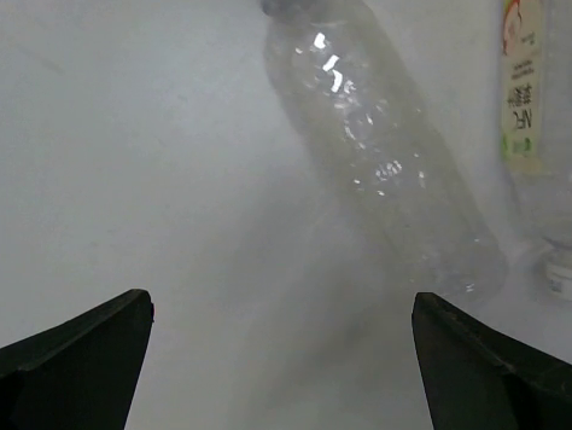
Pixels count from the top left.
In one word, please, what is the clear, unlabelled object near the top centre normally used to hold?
Liquid
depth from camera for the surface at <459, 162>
10.7 inches.
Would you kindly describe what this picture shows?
Two clear plastic bottles lie on a pale surface, with the dark tips of a gripper visible at the bottom.
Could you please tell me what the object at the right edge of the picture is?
It is a clear plastic bottle with a yellowish label.
